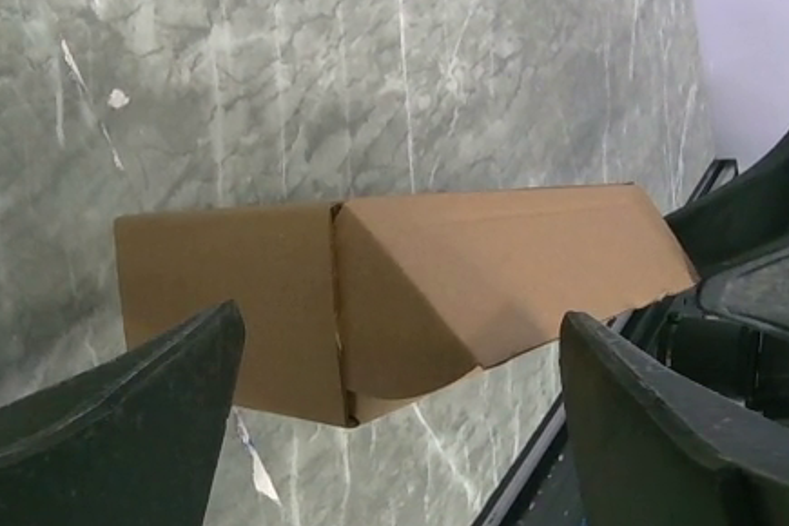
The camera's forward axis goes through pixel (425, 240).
Operator: how far is the cardboard lid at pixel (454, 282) from the camera along each axis (x right, y down, z forward)? give three numbers in inches.
Robot: (0.3, 0.4, 6.2)
